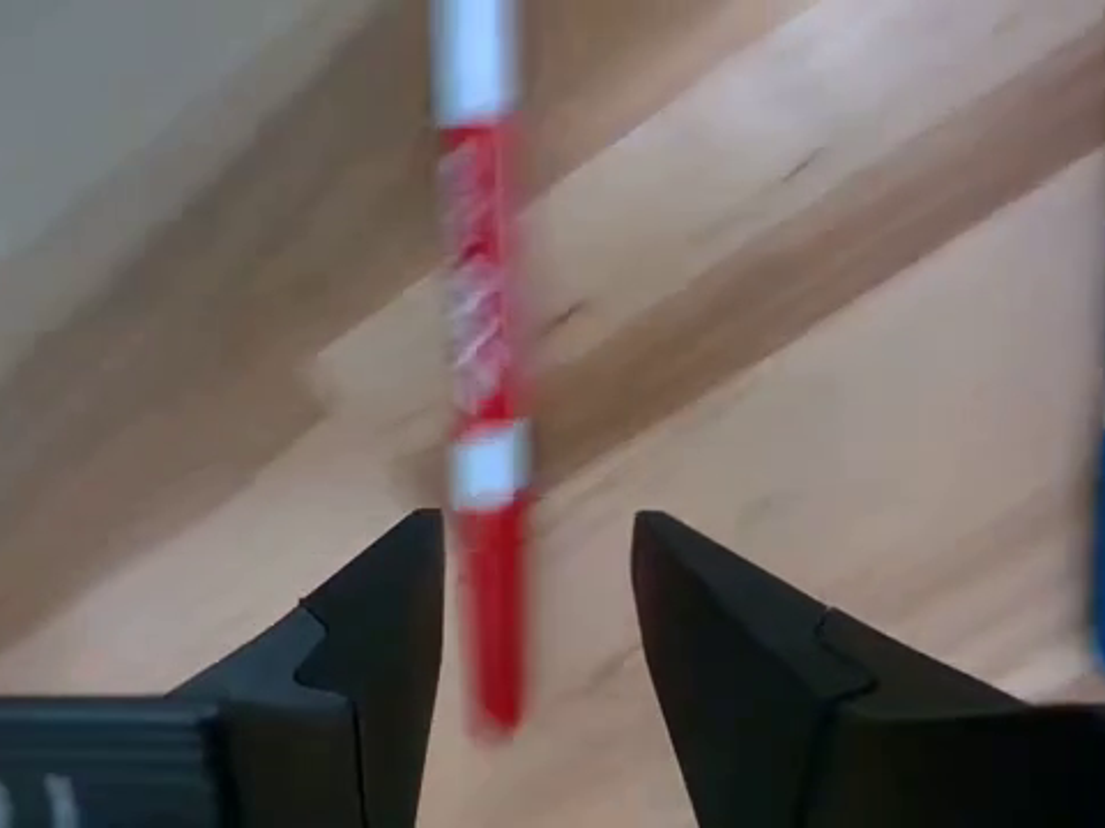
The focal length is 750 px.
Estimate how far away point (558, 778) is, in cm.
15.5
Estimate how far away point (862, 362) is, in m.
0.130
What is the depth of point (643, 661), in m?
0.147
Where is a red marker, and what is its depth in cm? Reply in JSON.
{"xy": [473, 47], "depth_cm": 11.5}
